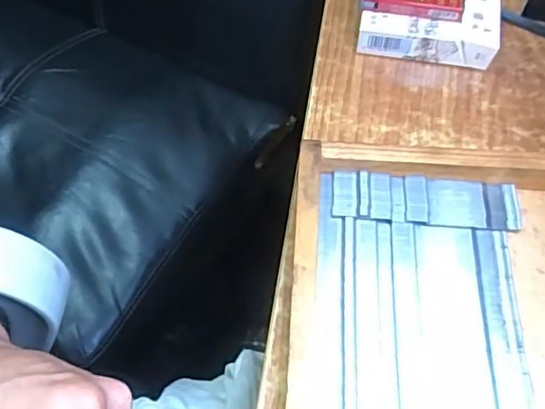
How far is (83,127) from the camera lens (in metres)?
0.786

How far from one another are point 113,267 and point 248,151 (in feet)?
0.806

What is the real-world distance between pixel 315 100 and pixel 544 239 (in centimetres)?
15.9

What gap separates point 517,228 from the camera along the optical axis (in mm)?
319

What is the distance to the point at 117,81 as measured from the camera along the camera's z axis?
82.9cm

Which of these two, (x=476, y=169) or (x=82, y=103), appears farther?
(x=82, y=103)

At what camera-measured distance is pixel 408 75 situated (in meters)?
0.382

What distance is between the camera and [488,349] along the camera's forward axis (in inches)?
11.26

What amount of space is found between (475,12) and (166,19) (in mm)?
600

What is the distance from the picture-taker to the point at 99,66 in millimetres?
854

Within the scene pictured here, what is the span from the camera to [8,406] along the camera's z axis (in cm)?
21.9

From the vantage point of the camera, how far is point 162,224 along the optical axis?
73.9 centimetres

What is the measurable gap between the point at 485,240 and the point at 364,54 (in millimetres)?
154

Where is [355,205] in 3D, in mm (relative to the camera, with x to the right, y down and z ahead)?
(46, 0, 318)

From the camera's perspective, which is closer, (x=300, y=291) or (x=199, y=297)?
(x=300, y=291)

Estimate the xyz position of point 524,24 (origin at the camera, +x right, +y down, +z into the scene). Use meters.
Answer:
(0.182, -0.130, 0.408)

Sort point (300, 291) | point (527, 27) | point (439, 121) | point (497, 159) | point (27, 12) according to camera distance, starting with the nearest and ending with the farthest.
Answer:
point (300, 291)
point (497, 159)
point (439, 121)
point (527, 27)
point (27, 12)

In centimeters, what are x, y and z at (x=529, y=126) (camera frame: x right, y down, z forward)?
(16.3, -5.0, 36.0)

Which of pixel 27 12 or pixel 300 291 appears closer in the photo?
pixel 300 291

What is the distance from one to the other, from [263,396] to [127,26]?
785 mm

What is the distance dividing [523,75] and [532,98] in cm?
2.0

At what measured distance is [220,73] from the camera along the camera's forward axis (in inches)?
34.30

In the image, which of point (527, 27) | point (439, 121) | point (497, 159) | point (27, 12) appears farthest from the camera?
point (27, 12)
